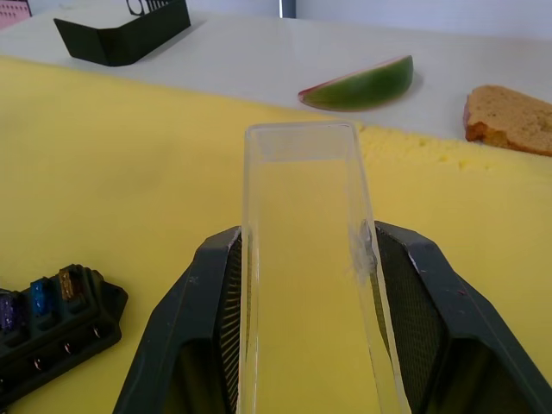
Between the surface at x=379, y=315 and the surface at x=323, y=128, the more distant from the lens is the surface at x=323, y=128.
Between the surface at x=434, y=270 and the surface at x=512, y=153, the distance is 26.9 centimetres.
Seen from the camera, of the surface at x=238, y=246 and the surface at x=512, y=153 the further one is the surface at x=512, y=153.
Between the surface at x=101, y=337 and the surface at x=456, y=304, the object deeper in the scene is the surface at x=101, y=337.
